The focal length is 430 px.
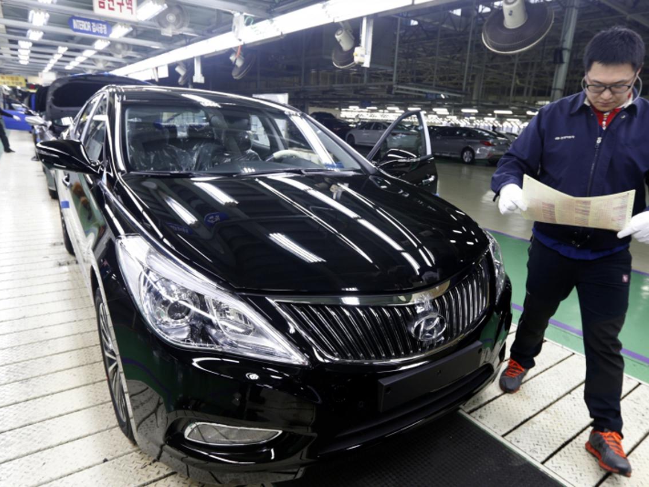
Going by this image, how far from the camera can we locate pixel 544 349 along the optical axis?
2.39 meters

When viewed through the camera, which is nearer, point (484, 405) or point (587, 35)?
point (484, 405)

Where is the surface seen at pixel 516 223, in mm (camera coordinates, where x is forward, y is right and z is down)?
(5587, 2535, -263)

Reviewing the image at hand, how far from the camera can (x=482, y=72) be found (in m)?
15.0

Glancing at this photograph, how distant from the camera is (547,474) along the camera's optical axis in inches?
60.7

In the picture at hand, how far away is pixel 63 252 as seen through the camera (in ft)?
11.7

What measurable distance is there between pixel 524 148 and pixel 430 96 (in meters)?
13.3

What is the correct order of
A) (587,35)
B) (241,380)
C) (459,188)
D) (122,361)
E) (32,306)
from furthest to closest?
(587,35)
(459,188)
(32,306)
(122,361)
(241,380)

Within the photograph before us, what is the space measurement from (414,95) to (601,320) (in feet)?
43.4

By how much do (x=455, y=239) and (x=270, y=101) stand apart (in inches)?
66.1

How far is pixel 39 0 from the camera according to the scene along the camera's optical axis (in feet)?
32.3

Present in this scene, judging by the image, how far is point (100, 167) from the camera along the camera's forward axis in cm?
191

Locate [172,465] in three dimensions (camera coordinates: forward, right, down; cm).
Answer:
(119, -42, 61)

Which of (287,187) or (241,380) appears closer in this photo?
(241,380)

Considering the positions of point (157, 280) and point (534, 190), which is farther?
point (534, 190)

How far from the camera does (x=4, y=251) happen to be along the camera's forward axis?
353 centimetres

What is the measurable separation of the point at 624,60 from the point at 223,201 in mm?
1427

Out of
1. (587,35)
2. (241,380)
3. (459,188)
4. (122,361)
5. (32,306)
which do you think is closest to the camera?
(241,380)

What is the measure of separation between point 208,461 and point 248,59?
1259 cm

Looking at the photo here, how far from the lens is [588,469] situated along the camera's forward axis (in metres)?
1.57

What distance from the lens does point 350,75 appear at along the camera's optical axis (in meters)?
16.3

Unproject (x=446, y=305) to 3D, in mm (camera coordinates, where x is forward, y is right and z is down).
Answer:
(1320, 377, 191)

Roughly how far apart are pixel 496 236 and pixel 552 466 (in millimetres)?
3599
